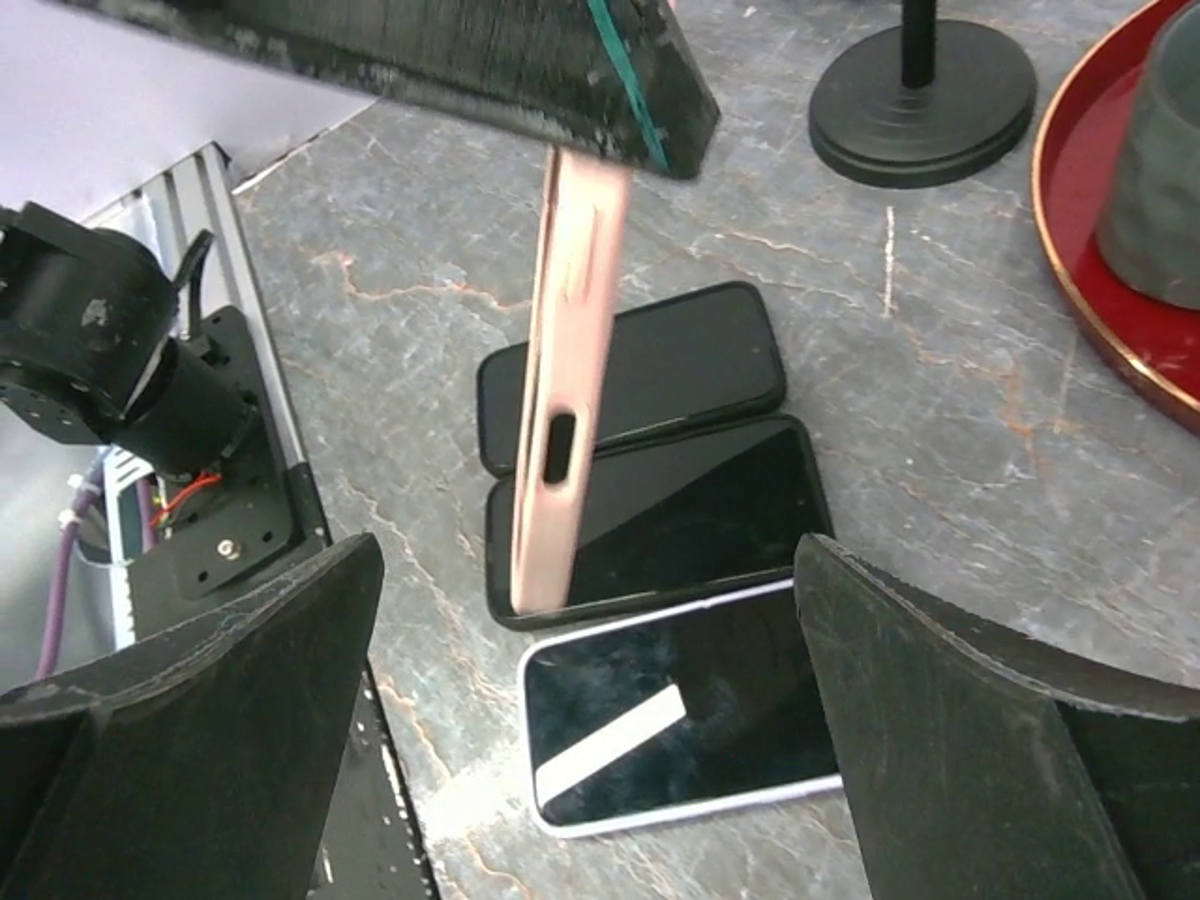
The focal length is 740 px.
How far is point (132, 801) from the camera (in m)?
0.070
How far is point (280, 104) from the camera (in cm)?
60.6
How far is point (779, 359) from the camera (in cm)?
33.8
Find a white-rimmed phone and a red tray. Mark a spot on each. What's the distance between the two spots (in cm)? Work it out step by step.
White-rimmed phone: at (677, 713), depth ≈ 27.8 cm
Red tray: at (1148, 338), depth ≈ 29.5 cm
Offset across the image ≈ 24.2 cm
Depth offset = 29.5 - 27.8 = 1.7 cm
Distance = sqrt(offset across the image^2 + depth offset^2) = sqrt(24.2^2 + 1.7^2) = 24.3 cm
